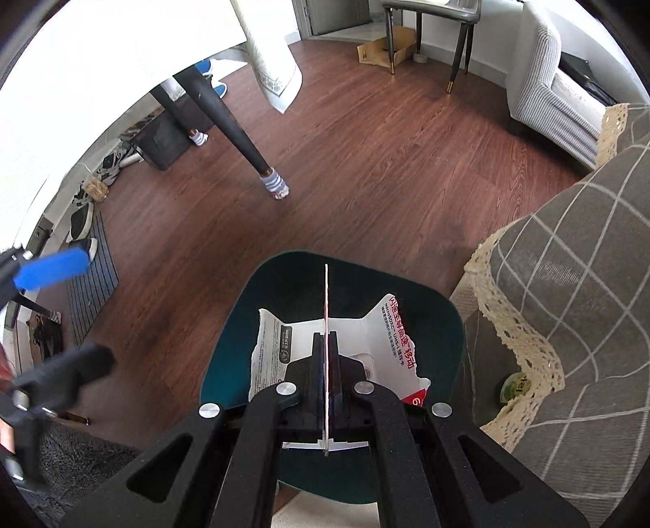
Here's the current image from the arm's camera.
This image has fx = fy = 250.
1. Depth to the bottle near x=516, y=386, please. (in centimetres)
roughly 23.8 centimetres
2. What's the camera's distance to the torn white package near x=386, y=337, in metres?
roughly 0.129 metres
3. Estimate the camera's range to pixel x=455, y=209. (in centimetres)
roughly 56.9 centimetres
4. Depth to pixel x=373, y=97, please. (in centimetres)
roughly 80.9 centimetres
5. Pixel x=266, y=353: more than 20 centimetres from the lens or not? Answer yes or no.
no
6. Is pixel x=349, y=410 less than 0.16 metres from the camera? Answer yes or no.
yes
